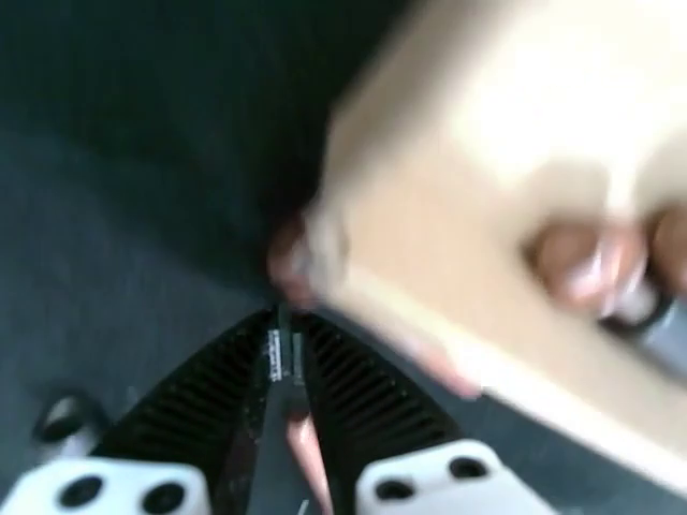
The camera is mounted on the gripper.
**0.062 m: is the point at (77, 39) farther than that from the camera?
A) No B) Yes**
B)

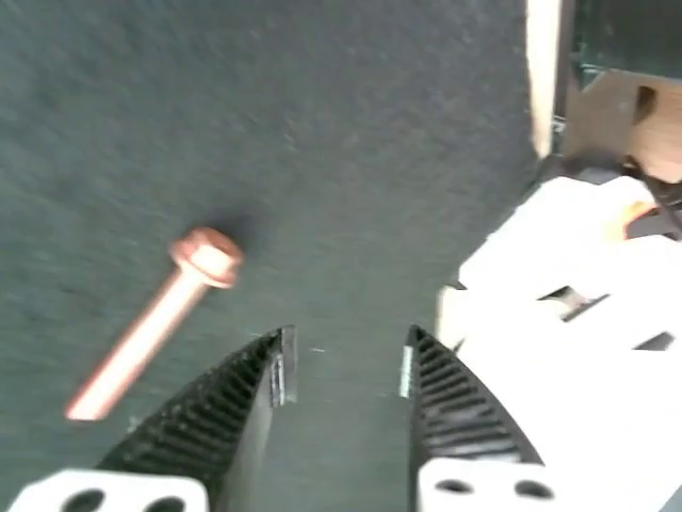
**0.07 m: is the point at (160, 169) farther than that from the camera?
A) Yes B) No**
A)

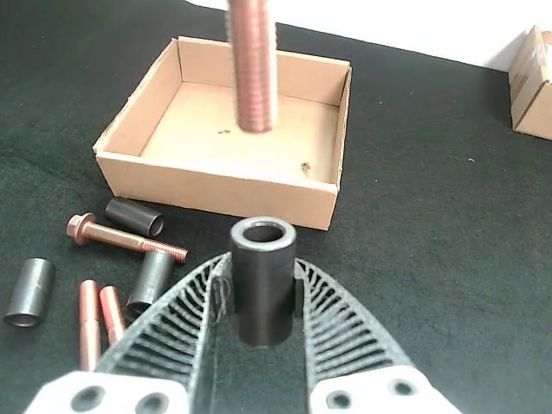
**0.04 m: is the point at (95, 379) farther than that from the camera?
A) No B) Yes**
B)

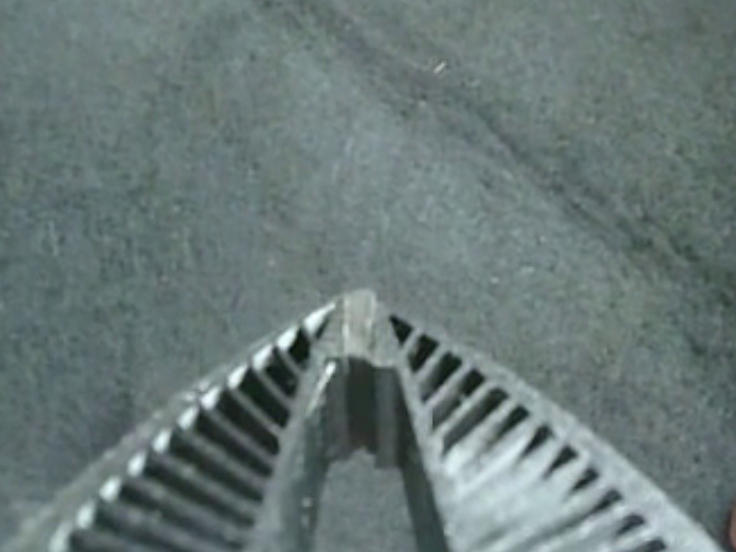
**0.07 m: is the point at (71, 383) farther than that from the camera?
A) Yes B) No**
A)

